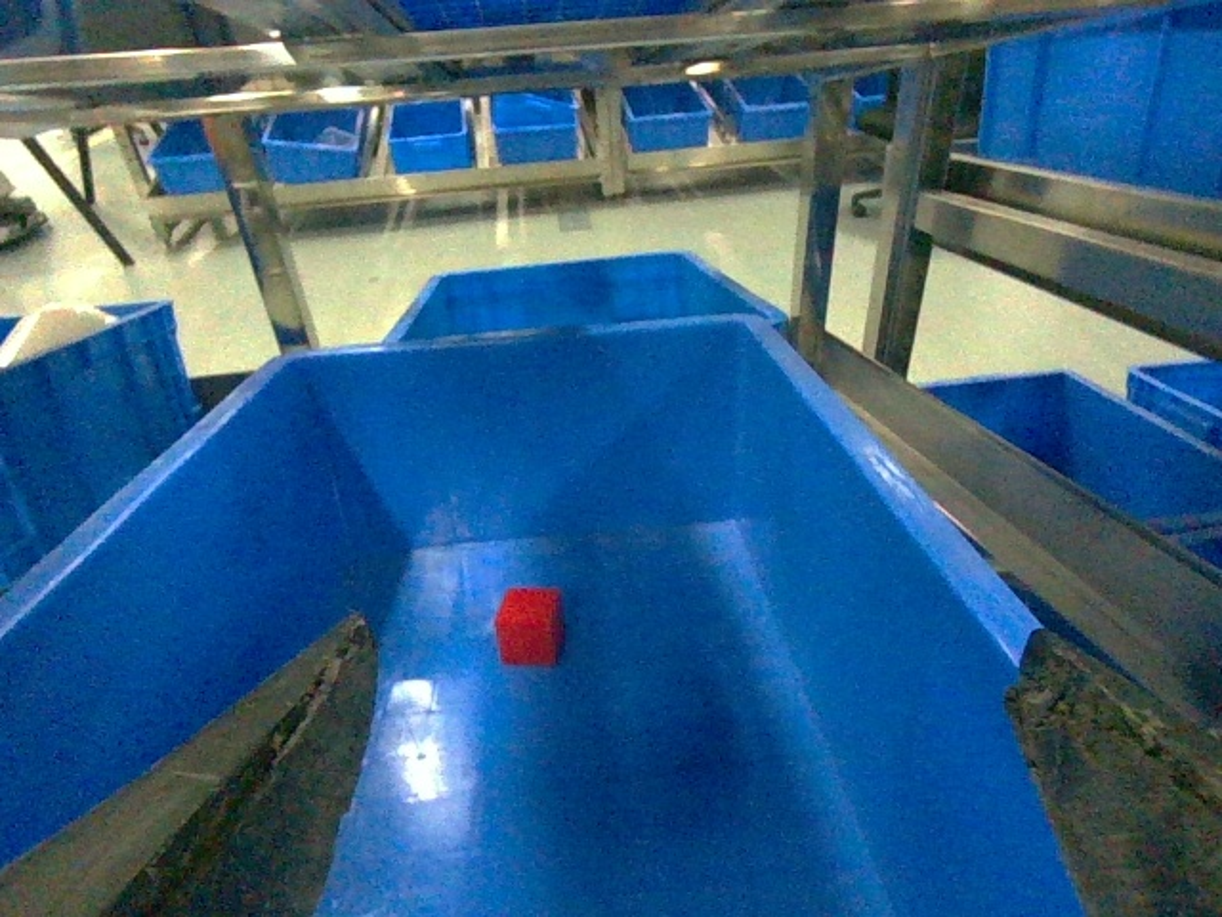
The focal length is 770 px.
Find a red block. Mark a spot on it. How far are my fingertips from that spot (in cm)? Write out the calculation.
Where the fingertips would meet: at (695, 649), depth ~ 10.1 cm
Red block: at (529, 627), depth ~ 47.4 cm
Ahead = object depth - fingertip depth = 47.4 - 10.1 = 37.3 cm
Right of the fingertips ~ -6.9 cm
Down from the fingertips ~ 7.1 cm
Total distance = sqrt(ahead**2 + right**2 + down**2) = sqrt(37.3**2 + (-6.9)**2 + 7.1**2) = 38.6 cm
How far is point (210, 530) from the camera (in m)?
0.41
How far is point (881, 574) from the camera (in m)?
0.32
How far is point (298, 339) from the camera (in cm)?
91.3
